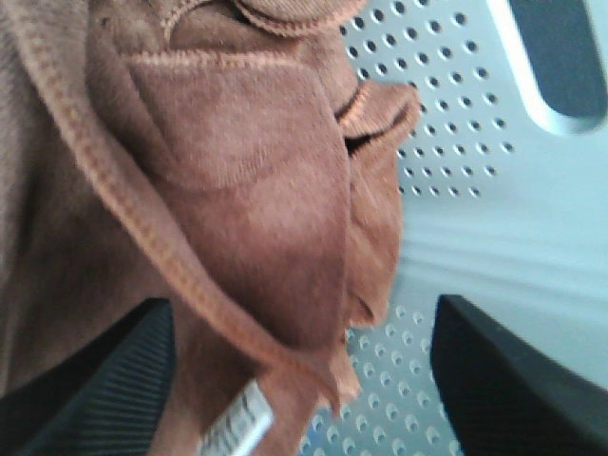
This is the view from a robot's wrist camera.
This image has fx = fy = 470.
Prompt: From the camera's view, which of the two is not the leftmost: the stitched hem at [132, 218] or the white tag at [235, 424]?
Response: the white tag

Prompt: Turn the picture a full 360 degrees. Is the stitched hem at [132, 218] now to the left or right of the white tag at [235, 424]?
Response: left

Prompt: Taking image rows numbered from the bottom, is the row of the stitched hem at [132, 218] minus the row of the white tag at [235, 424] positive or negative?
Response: positive

